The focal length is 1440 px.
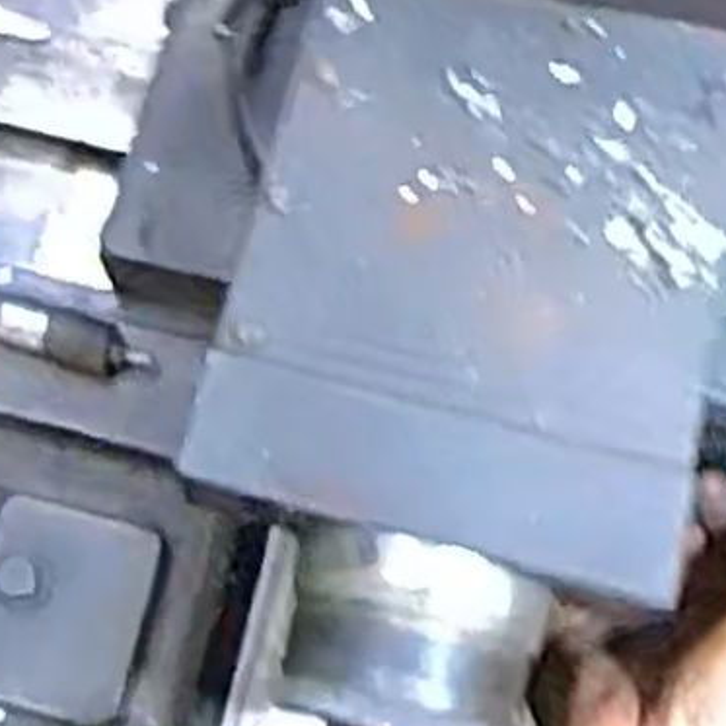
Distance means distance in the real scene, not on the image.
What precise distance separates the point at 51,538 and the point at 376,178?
0.17 meters

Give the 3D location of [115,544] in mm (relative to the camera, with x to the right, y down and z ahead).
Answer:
(-82, 60, 477)

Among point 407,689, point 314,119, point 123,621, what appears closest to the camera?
point 407,689

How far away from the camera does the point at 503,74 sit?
0.41 metres

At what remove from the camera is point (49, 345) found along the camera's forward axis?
1.581ft

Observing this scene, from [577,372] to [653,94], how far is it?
86 mm

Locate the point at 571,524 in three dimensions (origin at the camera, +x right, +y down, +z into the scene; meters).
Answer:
(0.052, 0.040, 0.369)

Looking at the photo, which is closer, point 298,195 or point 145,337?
point 298,195

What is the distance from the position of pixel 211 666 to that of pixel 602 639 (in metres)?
0.13

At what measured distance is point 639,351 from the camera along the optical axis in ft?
1.27

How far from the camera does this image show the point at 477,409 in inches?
14.96

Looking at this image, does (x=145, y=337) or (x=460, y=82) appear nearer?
(x=460, y=82)

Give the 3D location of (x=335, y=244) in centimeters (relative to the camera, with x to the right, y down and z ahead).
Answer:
(-0.8, -3.3, 39.3)

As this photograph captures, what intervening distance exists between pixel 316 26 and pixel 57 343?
14.6 centimetres

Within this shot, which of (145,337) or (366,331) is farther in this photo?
(145,337)

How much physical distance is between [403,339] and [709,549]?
166mm

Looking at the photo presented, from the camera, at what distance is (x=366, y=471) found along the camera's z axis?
1.214ft

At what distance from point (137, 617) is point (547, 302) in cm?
17.8

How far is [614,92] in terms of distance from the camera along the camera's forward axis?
409mm

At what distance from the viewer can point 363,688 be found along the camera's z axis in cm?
36.4

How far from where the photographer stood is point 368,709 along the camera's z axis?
1.192 ft

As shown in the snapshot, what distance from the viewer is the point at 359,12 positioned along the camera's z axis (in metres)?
0.41

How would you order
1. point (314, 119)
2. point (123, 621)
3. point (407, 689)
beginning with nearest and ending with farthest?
point (407, 689)
point (314, 119)
point (123, 621)
